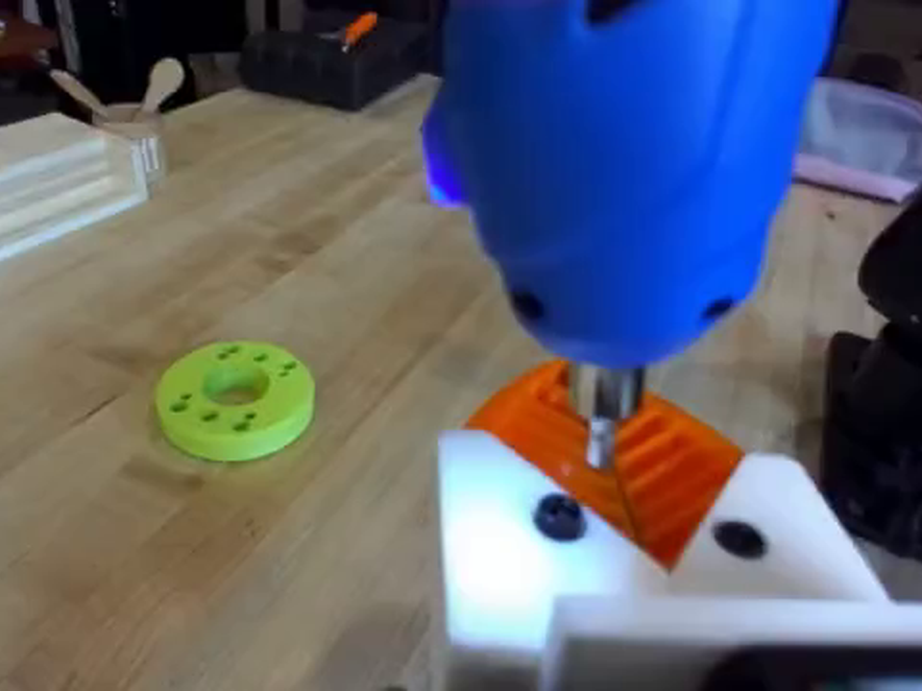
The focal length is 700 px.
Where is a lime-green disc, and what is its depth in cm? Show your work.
Location: (235, 392)
Edge pixels: (156, 402), (314, 402)
Size in the image = 314 − 156 = 158 px
Actual size ≈ 8.8 cm
Depth = focal length × actual size / size in the image = 700 × 8.8 / 158 = 39.0 cm
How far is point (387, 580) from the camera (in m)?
0.335
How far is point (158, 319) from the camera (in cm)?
48.8
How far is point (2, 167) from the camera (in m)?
0.543
